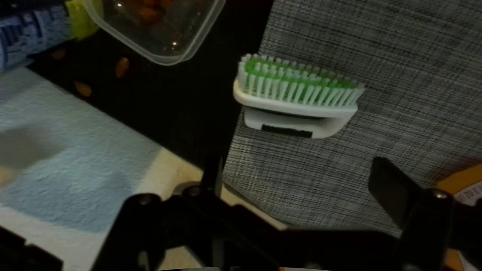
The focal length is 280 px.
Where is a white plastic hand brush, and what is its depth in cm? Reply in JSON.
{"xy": [297, 94], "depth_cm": 21.6}
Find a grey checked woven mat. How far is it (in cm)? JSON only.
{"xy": [406, 86], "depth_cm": 23.7}
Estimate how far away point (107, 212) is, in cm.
32.6
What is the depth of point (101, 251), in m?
0.082
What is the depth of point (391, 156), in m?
0.277
